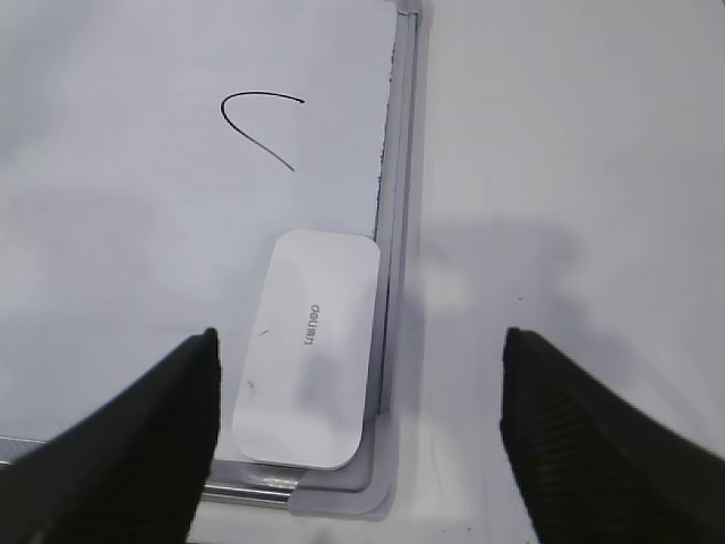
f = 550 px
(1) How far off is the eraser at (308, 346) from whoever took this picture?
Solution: About 27.7 centimeters.
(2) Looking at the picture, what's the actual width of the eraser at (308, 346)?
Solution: About 6.0 centimeters across.
